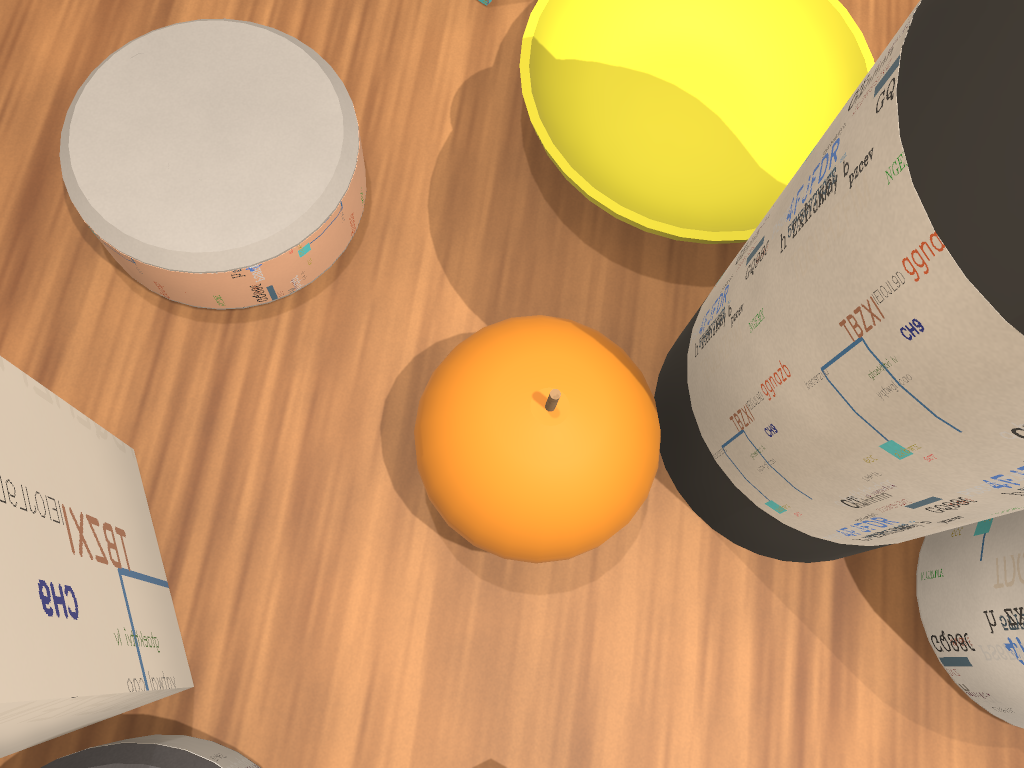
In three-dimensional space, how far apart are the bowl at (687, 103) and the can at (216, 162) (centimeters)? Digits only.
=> 15.9
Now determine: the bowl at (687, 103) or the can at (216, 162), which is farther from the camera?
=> bowl
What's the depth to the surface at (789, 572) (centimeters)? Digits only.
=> 26.3
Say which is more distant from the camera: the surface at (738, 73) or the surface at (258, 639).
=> surface at (738, 73)
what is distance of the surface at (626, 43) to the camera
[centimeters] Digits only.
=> 31.0
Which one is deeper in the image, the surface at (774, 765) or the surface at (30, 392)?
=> surface at (774, 765)
